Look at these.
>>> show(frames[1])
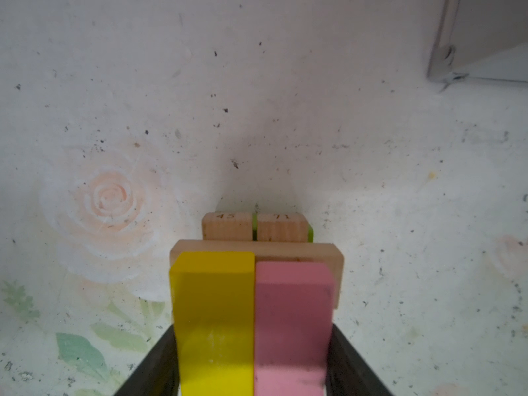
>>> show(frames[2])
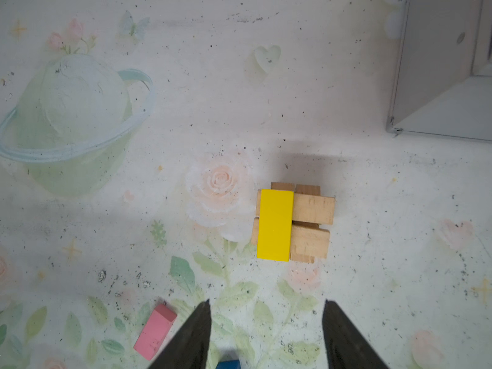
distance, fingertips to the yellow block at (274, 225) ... 9 cm
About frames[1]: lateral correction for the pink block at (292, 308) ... right
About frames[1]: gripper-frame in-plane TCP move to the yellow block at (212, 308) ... 1 cm to the left, 2 cm up
